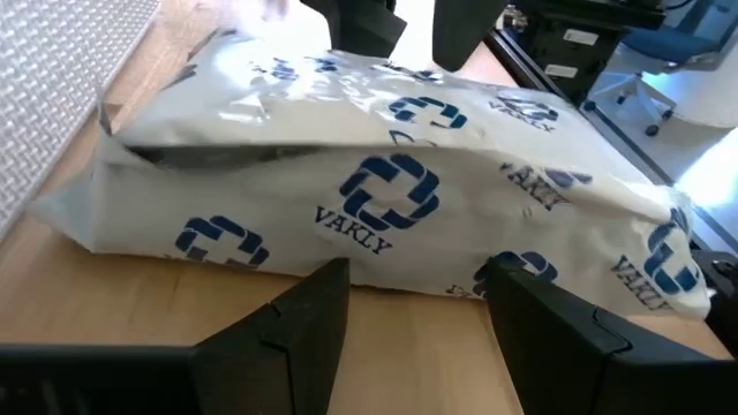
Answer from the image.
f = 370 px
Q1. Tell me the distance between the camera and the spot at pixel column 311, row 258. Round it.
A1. About 0.12 meters.

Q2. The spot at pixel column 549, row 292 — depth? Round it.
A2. About 0.08 meters from the camera.

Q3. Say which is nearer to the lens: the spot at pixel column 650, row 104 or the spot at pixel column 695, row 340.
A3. the spot at pixel column 695, row 340

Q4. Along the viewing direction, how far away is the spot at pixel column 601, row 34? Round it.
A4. 0.47 meters.

